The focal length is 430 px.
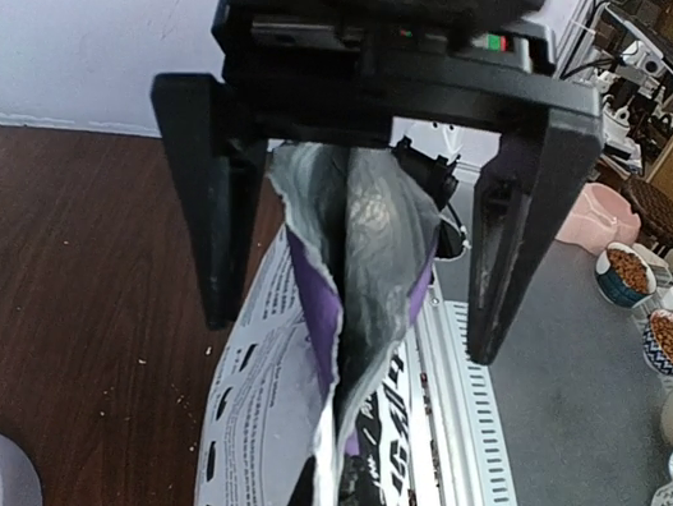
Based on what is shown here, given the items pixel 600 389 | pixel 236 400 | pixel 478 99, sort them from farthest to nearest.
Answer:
pixel 600 389, pixel 236 400, pixel 478 99

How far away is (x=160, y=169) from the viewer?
1.919 ft

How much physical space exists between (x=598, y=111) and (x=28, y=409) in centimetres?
45.8

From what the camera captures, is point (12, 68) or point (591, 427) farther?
point (12, 68)

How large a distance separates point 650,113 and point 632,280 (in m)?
3.956

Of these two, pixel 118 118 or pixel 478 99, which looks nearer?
pixel 478 99

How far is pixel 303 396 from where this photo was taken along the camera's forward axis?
13.1cm

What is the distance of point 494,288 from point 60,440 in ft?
1.244

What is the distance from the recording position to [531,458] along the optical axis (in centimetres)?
39.7

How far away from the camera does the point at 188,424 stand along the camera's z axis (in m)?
0.353

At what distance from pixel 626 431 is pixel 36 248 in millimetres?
779

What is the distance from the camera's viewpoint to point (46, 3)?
50.2 cm

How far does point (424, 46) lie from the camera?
0.104m

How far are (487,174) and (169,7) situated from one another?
603mm

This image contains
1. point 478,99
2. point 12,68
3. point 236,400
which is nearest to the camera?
point 478,99

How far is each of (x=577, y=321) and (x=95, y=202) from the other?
70.0 centimetres

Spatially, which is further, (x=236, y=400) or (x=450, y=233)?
(x=450, y=233)

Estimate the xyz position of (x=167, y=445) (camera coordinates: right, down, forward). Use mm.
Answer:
(-149, 170, 335)

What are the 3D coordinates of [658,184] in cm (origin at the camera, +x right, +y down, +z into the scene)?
(219.5, -46.5, 234.7)

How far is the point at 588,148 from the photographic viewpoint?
0.102 meters

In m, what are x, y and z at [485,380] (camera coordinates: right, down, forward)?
(0.171, 0.145, 0.459)

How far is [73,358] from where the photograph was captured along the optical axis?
0.363 meters

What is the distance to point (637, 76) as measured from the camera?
628 millimetres
